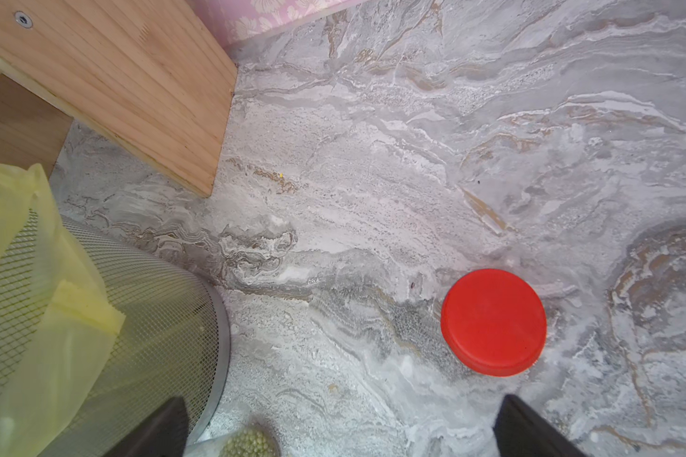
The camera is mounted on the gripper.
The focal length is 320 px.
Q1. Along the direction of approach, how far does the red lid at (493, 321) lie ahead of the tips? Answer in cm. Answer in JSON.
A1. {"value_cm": 11.0}

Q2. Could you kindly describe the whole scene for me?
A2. A grey and white marbled surface with brownish streaks fills most of the view, and a flat, round red object lies on it towards the right. On the left are a metal mesh bin with a yellow plastic liner and a light wooden structure above it. Dark, blurry gripper tips show at the bottom edge, and a bit of pink floral-patterned surface is visible at the top.

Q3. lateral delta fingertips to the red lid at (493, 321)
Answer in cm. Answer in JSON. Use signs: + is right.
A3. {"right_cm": 10.7}

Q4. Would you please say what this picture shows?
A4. It shows a marble-patterned surface seen from above, with a round red object, part of a mesh bin and a piece of wooden furniture.

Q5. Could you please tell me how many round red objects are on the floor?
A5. Just one.

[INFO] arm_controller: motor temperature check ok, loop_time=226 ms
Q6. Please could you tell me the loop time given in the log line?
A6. 226 ms

